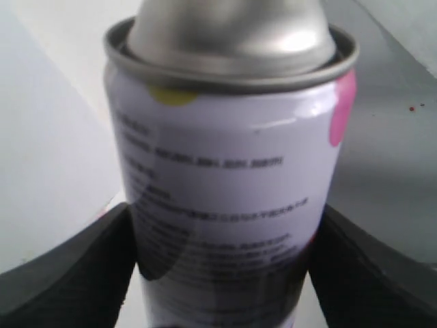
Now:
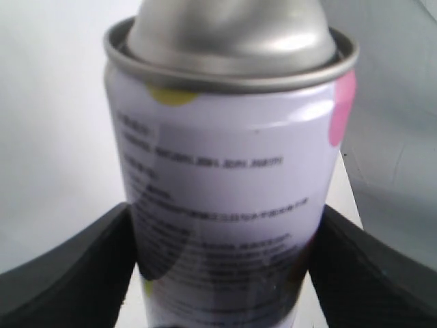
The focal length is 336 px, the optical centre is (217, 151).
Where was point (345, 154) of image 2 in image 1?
hidden
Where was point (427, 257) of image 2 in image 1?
[386, 220]
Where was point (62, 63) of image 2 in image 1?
out of view
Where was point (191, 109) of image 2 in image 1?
moved
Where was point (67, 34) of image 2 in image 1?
out of view
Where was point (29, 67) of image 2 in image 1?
out of view
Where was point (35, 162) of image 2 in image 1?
out of view
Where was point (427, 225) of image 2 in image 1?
[379, 190]
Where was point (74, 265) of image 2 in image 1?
on the gripper
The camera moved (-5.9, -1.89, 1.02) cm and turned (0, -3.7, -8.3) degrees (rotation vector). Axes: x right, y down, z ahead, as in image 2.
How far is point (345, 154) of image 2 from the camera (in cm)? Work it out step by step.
Match in image 1: hidden, so can't triangulate
Depth by eye ≈ 82.3 cm
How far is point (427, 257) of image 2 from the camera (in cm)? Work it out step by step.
Match in image 1: (386, 220)
Lens distortion: small
Corrected for the turn = (386, 220) rotated by (0, 3.7, 8.3) degrees = (402, 248)
Parallax in x = 402 - 427 = -25 px
Pixels from centre = 402 - 217 = 185 px
Depth = (focal length * move right - pixels from centre * move ahead) / parallax = (336 * (-5.9) - 185 * 1.02) / (-25) = (-1982.4 - 188.7) / (-25) = -2171.1 / (-25) = 86.8 cm
